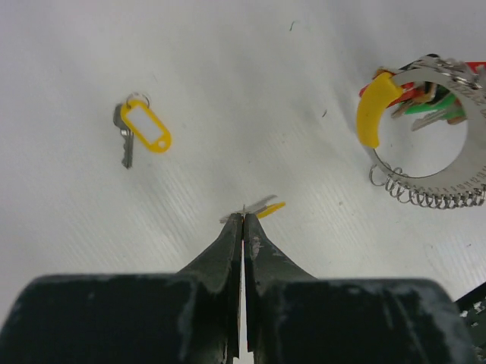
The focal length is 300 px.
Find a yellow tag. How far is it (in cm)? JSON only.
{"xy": [139, 117], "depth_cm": 23.9}
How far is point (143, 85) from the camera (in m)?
0.238
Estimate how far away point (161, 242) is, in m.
0.252
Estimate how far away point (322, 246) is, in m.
0.269
